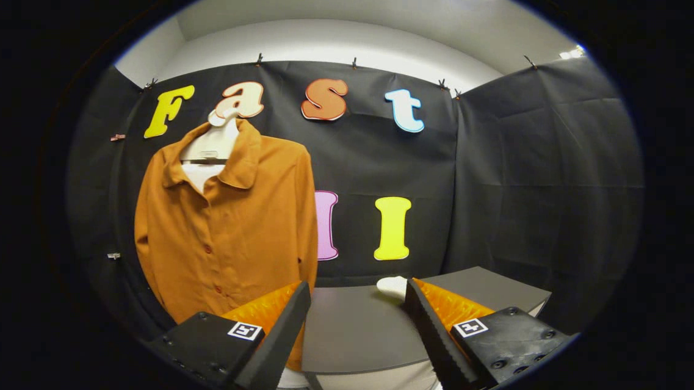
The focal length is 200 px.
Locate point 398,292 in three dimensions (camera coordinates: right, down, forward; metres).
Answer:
(0.109, 0.238, 0.371)

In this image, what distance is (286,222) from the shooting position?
340mm

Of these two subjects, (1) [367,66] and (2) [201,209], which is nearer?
(2) [201,209]

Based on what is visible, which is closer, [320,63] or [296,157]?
[296,157]

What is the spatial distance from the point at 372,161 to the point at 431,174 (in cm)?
32.3

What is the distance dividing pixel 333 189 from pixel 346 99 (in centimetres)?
48.3

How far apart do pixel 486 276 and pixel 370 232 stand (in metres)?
0.531

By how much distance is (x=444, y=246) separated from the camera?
0.958m

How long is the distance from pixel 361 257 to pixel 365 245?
67 millimetres

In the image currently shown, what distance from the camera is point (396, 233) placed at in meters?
0.883

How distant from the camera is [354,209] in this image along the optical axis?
83.7 centimetres

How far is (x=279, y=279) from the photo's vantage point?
0.316 m

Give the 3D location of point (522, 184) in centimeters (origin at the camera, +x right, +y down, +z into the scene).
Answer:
(80.9, -6.5, 66.1)

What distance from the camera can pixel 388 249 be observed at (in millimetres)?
874

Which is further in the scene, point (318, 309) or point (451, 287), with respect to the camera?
point (451, 287)

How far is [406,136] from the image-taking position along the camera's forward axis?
893mm

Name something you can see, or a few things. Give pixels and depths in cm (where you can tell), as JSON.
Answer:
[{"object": "black cloth side wall", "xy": [549, 171]}, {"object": "orange button-up shirt", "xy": [231, 227], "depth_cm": 31.6}, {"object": "white hanger", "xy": [216, 141]}, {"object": "grey table", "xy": [359, 325], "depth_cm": 29.2}]

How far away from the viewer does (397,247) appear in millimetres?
885
